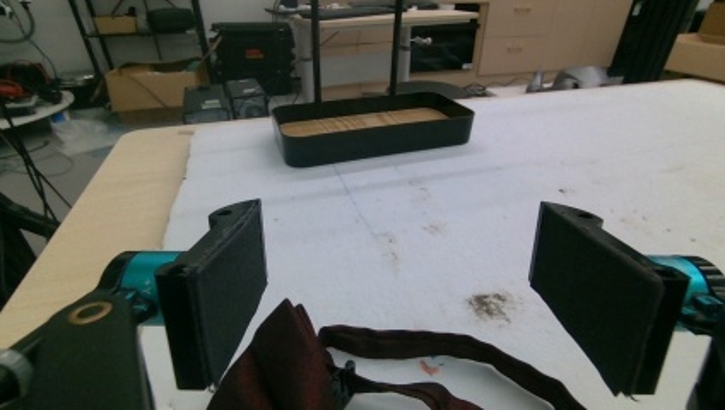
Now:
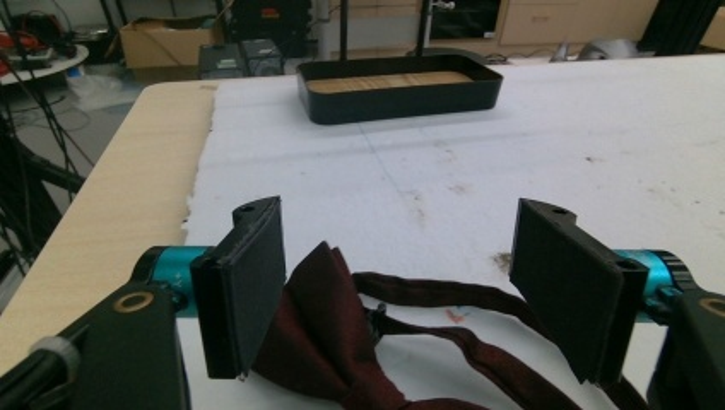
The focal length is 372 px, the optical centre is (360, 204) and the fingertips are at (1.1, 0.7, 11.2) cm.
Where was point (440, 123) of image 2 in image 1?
[415, 161]
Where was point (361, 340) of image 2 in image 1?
[324, 406]
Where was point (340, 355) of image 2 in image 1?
out of view
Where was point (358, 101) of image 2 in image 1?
[333, 142]
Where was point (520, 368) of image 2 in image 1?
out of view
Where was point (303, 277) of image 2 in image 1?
[265, 338]
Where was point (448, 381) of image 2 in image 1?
out of view
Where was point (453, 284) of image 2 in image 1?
[426, 334]
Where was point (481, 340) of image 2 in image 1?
[453, 395]
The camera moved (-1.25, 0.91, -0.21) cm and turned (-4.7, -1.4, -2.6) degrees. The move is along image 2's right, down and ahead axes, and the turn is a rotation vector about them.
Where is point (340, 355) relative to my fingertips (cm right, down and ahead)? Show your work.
Same point in image 1: out of view, so can't triangulate
Depth ≈ 14.4 cm
Right of the camera = (x − centre x) × depth ÷ focal length = (340 − 360) × 14.4 ÷ 372 = -0.8 cm
Down from the camera = (y − centre y) × depth ÷ focal length = (355 − 204) × 14.4 ÷ 372 = 5.8 cm
Offset = (right, down, depth) − fingertips = (-0.8, 5.8, 14.4) − (1.1, 0.7, 11.2) = (-1.9, 5.1, 3.2) cm
Between the fingers? no
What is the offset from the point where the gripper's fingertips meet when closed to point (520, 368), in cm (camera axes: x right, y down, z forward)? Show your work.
Same point in image 1: out of view, so can't triangulate
Depth ≈ 14.4 cm
Right of the camera = (x − centre x) × depth ÷ focal length = (520 − 360) × 14.4 ÷ 372 = 6.2 cm
Down from the camera = (y − centre y) × depth ÷ focal length = (368 − 204) × 14.4 ÷ 372 = 6.3 cm
Offset = (right, down, depth) − fingertips = (6.2, 6.3, 14.4) − (1.1, 0.7, 11.2) = (5.1, 5.6, 3.2) cm
Between the fingers? no
